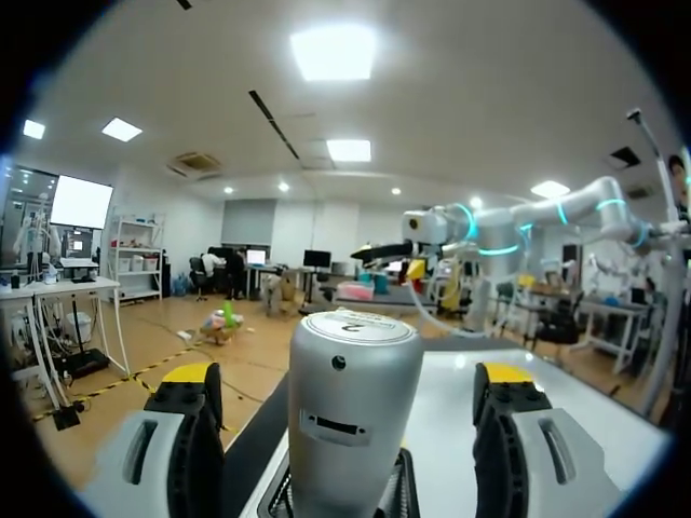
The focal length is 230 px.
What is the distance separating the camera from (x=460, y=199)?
4.393m

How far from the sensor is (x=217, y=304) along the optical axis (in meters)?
3.813

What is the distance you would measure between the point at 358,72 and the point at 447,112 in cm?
108.3

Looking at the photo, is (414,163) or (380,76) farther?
(414,163)

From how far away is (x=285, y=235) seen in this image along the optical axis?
15.764ft

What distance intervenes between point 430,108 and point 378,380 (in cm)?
263.4

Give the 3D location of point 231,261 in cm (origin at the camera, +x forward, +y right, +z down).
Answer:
(442.3, -254.6, -11.3)

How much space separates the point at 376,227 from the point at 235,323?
137.07 inches

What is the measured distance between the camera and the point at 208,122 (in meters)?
2.027

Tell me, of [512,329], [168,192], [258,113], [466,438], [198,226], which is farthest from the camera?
[198,226]

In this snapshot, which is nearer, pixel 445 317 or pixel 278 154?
pixel 278 154

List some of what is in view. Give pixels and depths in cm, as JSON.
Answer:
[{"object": "inspection probe", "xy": [352, 411], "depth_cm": 6.0}]

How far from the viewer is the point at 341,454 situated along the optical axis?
59 millimetres

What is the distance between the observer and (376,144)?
9.236 feet

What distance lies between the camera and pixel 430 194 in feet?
14.574

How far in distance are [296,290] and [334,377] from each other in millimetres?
3946

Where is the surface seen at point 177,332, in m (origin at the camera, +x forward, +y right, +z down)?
(2.104, -2.099, 0.800)

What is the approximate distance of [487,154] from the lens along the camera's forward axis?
2.528 meters
